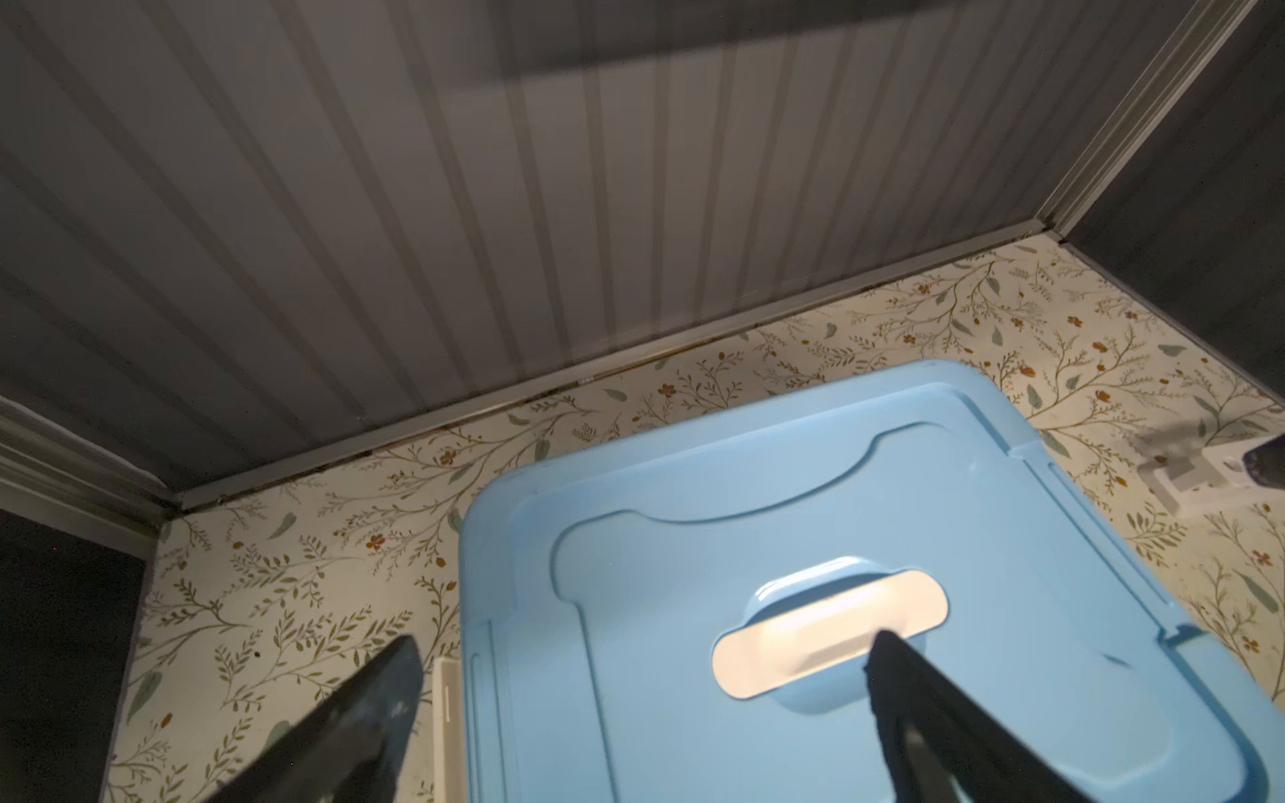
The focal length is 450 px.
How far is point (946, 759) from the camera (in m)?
0.071
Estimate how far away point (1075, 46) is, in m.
0.478
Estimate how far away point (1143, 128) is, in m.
0.579
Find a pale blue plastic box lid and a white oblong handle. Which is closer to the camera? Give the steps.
Pale blue plastic box lid: at (622, 547), depth ≈ 23.0 cm
White oblong handle: at (778, 650), depth ≈ 20.2 cm
Comparison: 20.2 < 23.0
Closer to the camera: white oblong handle
